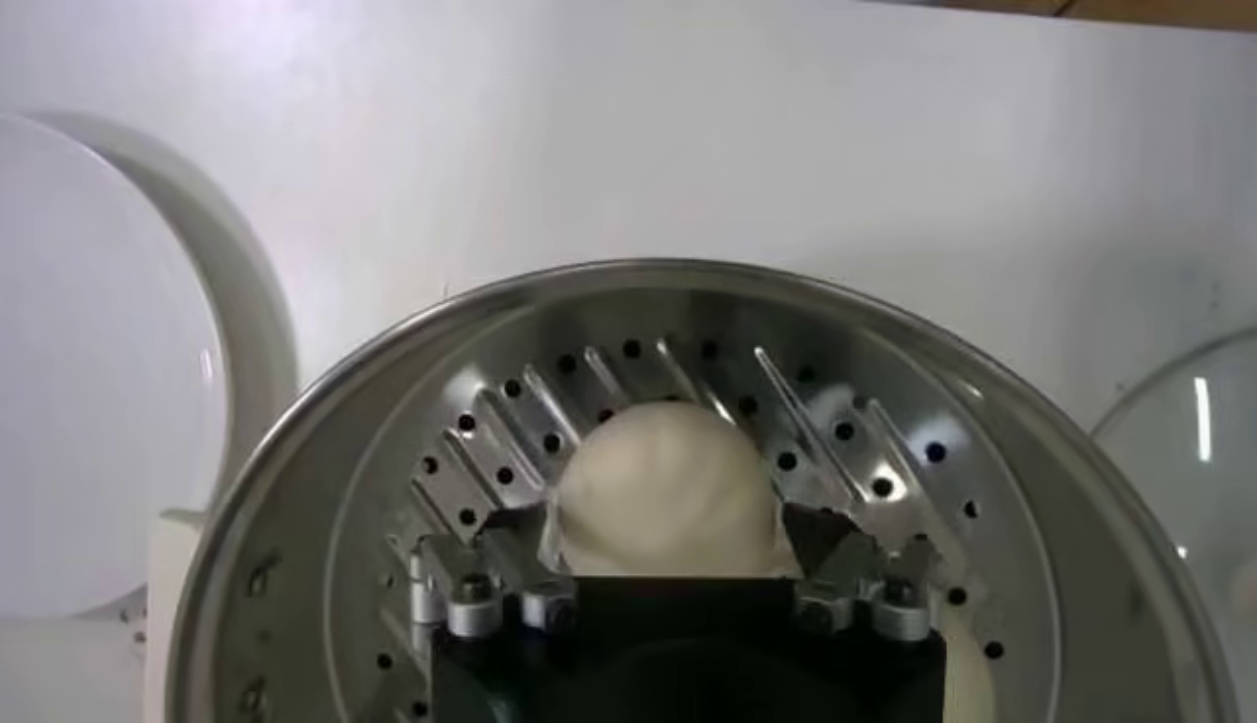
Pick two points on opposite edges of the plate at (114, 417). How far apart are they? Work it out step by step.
Physical span: about 27.3 cm
Edges: (114, 169), (114, 598)
Span in the image = 598 - 169 = 429 px
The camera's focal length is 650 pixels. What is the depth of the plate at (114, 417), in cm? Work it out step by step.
Depth = focal length * physical span / span in the image = 650 * 27.3 / 429 = 41.4 cm
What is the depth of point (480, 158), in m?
0.378
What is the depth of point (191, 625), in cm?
18.3
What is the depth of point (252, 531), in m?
0.187
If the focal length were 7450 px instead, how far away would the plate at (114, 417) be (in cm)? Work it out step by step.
Depth = focal length * physical span / span in the image = 7450 * 27.3 / 429 = 474.1 cm
